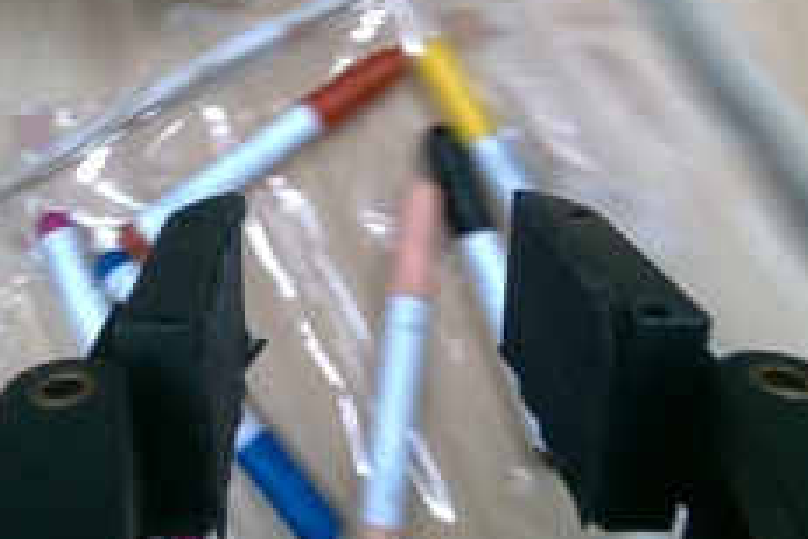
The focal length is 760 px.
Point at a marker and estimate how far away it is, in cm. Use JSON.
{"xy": [369, 78], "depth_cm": 30.5}
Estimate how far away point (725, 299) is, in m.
0.293
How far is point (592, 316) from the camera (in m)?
0.076
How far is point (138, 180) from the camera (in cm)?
31.1
